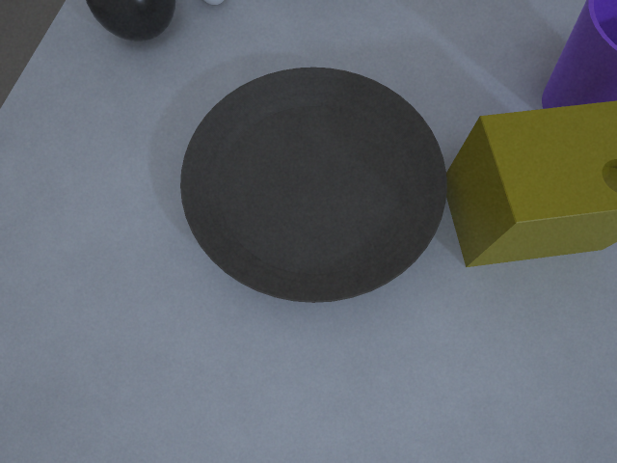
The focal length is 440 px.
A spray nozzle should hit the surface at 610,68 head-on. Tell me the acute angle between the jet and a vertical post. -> 81 degrees
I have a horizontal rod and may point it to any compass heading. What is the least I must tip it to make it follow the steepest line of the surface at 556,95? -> 81 degrees
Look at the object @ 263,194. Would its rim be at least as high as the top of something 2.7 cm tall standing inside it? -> no
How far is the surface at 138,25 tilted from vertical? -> 1 degree
